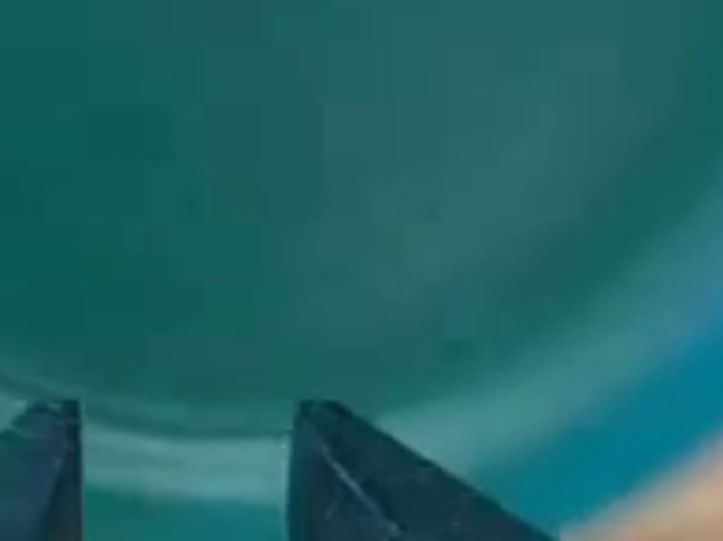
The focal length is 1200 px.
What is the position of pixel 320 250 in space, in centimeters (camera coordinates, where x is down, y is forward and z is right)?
(-0.3, 18.5, -0.7)

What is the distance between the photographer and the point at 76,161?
17.1cm

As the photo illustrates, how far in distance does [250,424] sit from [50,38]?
64mm

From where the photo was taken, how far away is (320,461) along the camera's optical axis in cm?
9.7

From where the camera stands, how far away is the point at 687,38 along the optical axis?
0.190m

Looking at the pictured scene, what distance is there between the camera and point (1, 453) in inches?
3.45

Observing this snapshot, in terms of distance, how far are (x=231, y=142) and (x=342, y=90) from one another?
0.061ft

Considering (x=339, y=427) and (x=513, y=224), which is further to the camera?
(x=513, y=224)

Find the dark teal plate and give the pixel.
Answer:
(239, 12)

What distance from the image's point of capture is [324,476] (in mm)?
95

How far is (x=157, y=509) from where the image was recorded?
170 millimetres

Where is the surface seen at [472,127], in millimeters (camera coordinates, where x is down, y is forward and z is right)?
(-22, 189, 16)

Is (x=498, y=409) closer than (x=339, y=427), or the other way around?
(x=339, y=427)

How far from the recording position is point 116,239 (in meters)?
0.175

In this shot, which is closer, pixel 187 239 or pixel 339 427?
pixel 339 427

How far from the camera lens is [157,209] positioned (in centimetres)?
17.6

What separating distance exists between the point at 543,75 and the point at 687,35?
0.83 inches

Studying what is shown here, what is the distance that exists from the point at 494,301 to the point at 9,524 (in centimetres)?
12.2
